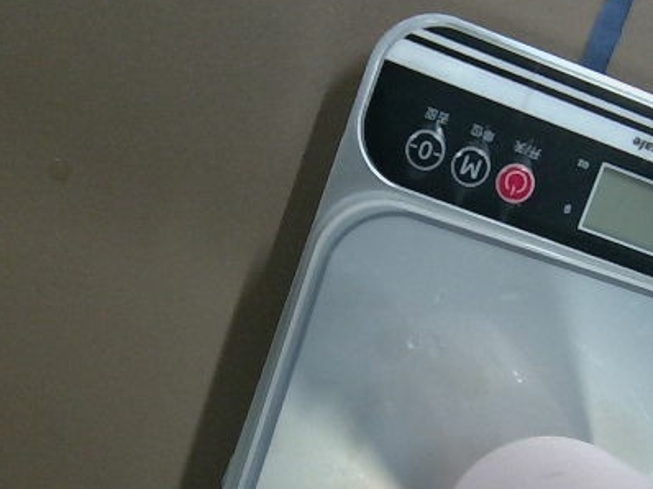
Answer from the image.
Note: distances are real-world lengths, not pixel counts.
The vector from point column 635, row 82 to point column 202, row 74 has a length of 13.9 cm.
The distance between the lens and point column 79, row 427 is 25.4 cm.
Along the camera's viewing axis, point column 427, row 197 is 22.7 cm out.
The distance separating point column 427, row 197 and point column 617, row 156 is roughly 6.0 cm.
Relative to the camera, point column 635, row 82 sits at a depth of 24.5 cm.
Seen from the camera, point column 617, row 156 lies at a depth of 22.7 cm.
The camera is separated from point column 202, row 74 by 24.2 cm.
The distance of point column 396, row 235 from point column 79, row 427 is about 12.4 cm.
